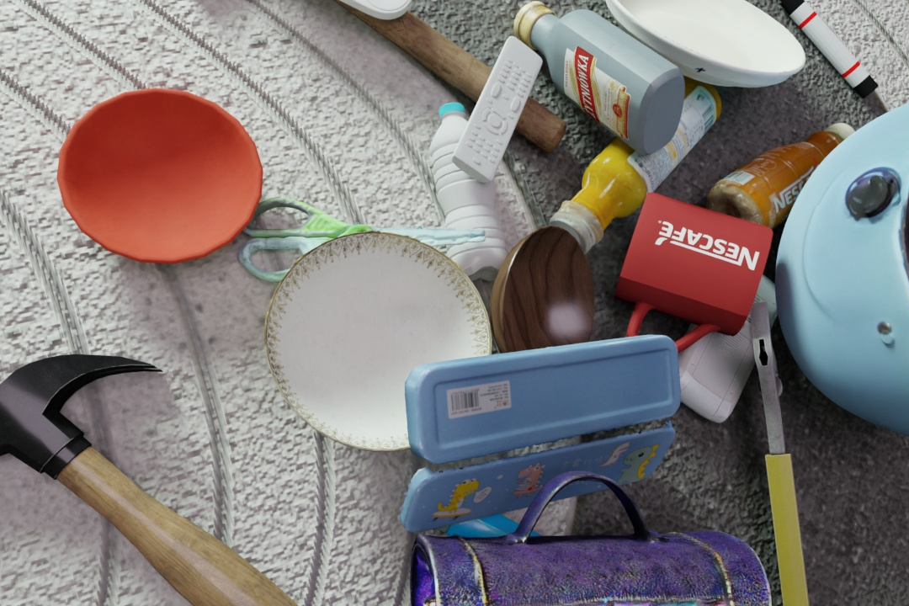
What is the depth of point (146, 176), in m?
0.502
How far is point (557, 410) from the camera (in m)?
0.499
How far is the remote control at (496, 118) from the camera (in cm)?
58.0
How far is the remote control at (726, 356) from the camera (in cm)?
63.5
